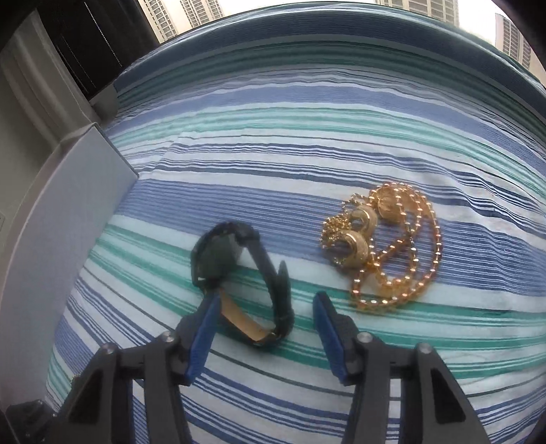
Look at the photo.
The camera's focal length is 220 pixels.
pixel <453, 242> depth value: 120 mm
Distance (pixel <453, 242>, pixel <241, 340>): 169 mm
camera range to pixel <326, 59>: 302 mm
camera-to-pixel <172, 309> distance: 142 mm
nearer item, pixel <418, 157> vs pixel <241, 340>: pixel <241, 340>
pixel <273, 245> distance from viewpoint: 153 mm
